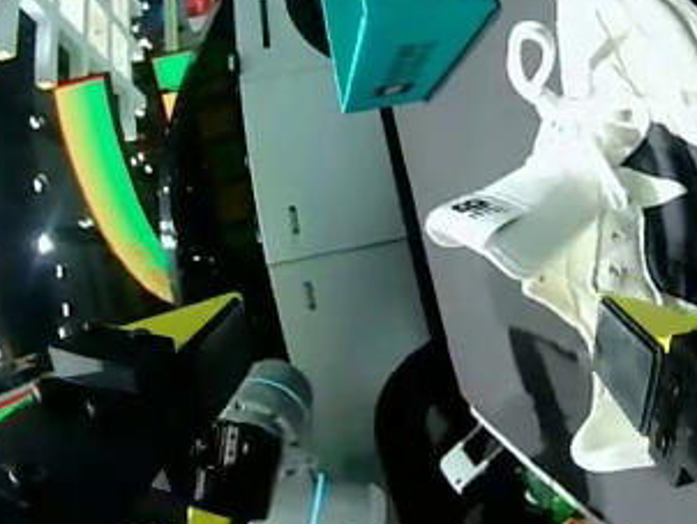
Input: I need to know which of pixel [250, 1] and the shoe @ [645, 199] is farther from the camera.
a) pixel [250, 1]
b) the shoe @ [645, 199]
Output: a) pixel [250, 1]
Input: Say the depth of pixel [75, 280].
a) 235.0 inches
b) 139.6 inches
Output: a) 235.0 inches
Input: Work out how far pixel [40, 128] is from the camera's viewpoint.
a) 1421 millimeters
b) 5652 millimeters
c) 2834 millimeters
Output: b) 5652 millimeters
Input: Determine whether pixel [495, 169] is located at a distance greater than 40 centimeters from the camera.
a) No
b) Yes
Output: b) Yes
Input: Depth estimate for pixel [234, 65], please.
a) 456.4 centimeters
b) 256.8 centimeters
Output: b) 256.8 centimeters
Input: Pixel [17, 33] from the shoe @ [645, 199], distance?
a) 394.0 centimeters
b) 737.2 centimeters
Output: b) 737.2 centimeters
